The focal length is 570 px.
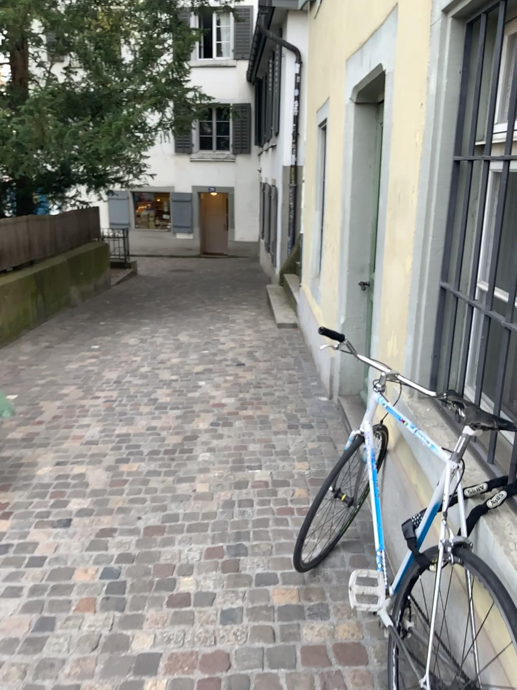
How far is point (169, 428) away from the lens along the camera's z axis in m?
3.95

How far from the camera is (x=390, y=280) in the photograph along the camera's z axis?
269 centimetres

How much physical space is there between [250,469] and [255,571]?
3.11 ft

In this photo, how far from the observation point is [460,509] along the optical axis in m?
1.57

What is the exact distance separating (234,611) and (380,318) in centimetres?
144

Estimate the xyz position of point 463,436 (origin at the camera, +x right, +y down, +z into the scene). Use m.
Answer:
(0.53, 0.25, 1.48)

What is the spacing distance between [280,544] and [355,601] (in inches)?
26.3

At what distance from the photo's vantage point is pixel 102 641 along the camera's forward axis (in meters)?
2.01

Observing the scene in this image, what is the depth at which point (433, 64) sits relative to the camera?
200 centimetres

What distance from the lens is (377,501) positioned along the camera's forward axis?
2518 millimetres

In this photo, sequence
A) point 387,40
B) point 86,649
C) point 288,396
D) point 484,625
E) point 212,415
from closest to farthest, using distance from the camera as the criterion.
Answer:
point 484,625
point 86,649
point 387,40
point 212,415
point 288,396

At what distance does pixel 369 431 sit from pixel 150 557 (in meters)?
1.10

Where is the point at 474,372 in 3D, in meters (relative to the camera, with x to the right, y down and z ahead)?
(0.74, 0.12, 1.95)

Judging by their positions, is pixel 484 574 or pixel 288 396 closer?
pixel 484 574

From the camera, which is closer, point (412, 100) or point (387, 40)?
point (412, 100)

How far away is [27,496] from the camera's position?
10.0 feet

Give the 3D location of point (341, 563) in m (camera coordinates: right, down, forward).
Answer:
(0.35, 0.94, 2.38)

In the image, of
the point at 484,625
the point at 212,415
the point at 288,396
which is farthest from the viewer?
the point at 288,396

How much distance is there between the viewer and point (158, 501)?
2953mm

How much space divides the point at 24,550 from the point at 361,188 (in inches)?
114

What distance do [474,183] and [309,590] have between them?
1620mm

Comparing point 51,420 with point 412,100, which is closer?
point 412,100

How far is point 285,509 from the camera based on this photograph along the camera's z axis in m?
2.85
